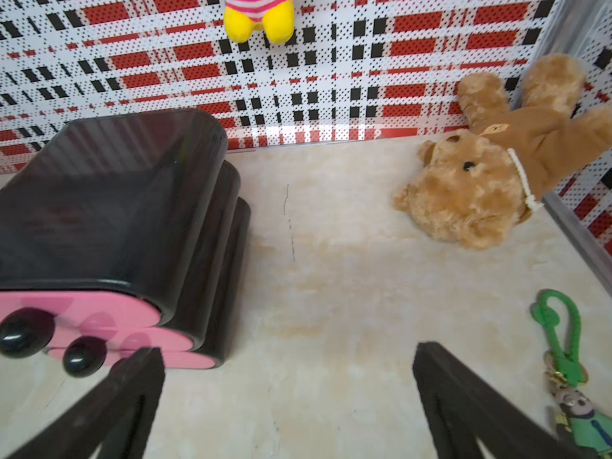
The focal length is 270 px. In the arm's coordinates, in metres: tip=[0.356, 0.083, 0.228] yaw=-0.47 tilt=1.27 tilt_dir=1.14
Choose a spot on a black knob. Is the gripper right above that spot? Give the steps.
Black knob: pixel (25, 330)
Spot straight below the gripper: (319, 457)
Gap right in the picture ≈ -0.181 m
Gap up in the picture ≈ 0.044 m
Picture right, in the arm's axes = (cos(yaw), sin(yaw)) = (cos(-0.47), sin(-0.47)) = (0.892, -0.453)
Picture up, in the arm's axes = (-sin(yaw), cos(yaw)) = (0.453, 0.892)
Move = gap right * picture right + gap up * picture up = -0.181 * (0.892, -0.453) + 0.044 * (0.453, 0.892) = (-0.142, 0.121) m
Target = tip + move = (0.356, 0.083) + (-0.142, 0.121) = (0.214, 0.204) m
Distance to move = sqrt((-0.142)^2 + 0.121^2) = 0.187 m
Lined up (within 0.02 m)? 0.187 >= 0.02, so no
